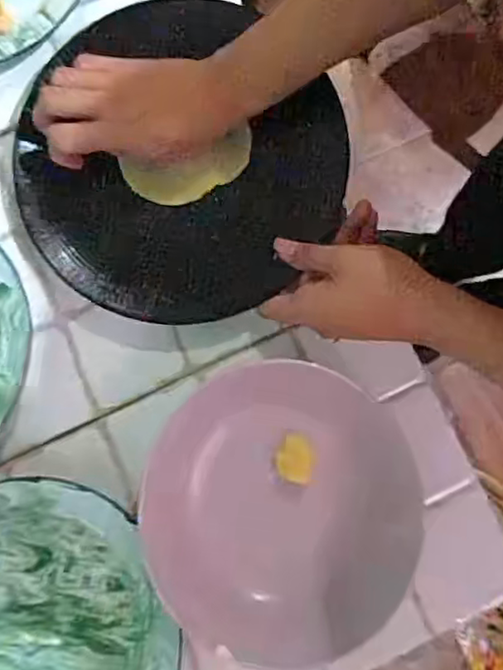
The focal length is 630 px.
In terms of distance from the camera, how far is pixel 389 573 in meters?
0.51

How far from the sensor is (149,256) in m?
0.50

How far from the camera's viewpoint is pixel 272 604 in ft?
1.62

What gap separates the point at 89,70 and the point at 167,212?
0.13 m

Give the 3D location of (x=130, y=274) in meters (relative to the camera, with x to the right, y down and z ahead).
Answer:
(-0.096, -0.051, 0.501)

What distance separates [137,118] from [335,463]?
30.3cm

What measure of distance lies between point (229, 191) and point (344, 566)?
0.29 m

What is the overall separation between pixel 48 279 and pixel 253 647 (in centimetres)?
30.2

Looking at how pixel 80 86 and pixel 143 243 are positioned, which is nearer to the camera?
pixel 80 86

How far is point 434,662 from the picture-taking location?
1.761 ft

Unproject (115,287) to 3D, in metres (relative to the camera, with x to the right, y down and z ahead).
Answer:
(-0.106, -0.041, 0.498)

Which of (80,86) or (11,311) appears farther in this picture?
(11,311)

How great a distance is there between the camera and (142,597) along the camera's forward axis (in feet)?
1.74

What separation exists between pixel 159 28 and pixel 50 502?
383mm

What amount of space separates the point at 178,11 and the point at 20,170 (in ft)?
0.61

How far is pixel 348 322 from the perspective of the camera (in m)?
0.46

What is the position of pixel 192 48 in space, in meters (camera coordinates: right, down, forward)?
(-0.051, -0.245, 0.501)

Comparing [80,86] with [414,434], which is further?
[414,434]

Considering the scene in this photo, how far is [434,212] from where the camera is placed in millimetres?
1407

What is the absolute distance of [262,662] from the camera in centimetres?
48.2

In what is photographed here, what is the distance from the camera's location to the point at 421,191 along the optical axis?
1406 mm
